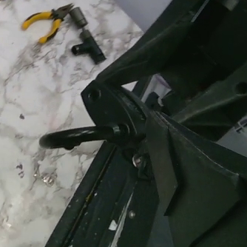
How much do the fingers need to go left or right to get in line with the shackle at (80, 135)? right: 0.005 m
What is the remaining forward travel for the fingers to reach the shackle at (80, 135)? ~0.009 m
